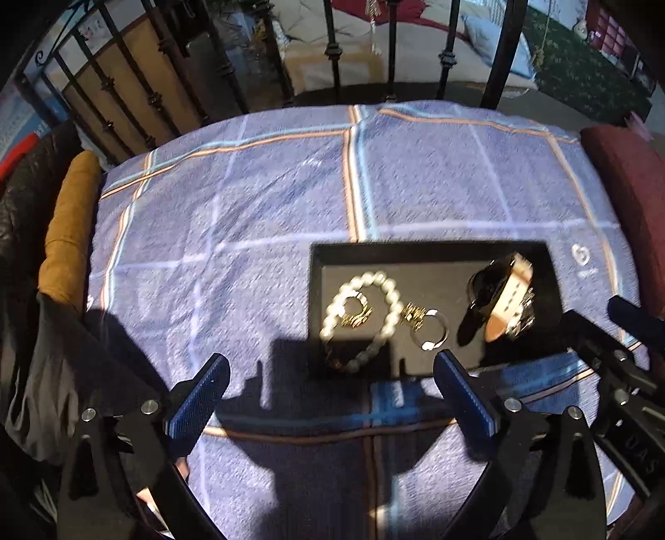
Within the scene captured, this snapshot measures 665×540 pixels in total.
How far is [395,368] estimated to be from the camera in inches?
7.30

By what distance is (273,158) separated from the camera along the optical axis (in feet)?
0.875

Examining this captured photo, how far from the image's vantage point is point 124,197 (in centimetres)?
28.3

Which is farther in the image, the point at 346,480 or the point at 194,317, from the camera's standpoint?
the point at 194,317

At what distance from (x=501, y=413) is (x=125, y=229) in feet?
1.341

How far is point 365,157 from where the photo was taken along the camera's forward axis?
25.6 centimetres

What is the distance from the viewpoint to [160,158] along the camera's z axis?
0.963ft

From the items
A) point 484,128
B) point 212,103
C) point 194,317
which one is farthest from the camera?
point 212,103

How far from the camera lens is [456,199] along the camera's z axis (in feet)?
0.752

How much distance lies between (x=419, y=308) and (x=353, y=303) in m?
0.054

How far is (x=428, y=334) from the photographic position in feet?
0.629

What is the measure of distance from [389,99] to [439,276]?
0.469 meters

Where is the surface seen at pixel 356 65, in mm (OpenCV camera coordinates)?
(91, -795, 692)

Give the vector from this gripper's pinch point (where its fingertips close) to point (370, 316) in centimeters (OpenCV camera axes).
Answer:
(3.1, -0.5, 7.0)

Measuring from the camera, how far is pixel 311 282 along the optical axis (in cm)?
17.2

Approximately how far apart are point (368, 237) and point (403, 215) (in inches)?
1.63

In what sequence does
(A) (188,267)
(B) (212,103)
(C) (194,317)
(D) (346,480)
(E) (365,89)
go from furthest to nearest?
(E) (365,89), (B) (212,103), (A) (188,267), (C) (194,317), (D) (346,480)

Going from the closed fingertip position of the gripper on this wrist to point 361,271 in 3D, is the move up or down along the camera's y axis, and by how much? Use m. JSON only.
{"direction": "up", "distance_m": 0.042}

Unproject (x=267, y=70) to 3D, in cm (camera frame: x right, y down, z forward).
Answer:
(-41.9, -135.6, 119.8)

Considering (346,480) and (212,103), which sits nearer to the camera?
(346,480)

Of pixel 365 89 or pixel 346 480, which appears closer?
pixel 346 480

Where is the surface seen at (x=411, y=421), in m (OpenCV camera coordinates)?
(0.061, 0.109, 0.169)

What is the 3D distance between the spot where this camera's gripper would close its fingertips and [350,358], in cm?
6.6

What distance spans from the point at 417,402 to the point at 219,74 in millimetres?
655

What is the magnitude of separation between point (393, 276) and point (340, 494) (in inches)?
7.43

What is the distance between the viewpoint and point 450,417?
0.166m

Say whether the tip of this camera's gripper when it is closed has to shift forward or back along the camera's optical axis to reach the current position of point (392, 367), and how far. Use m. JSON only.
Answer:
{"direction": "forward", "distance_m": 0.055}
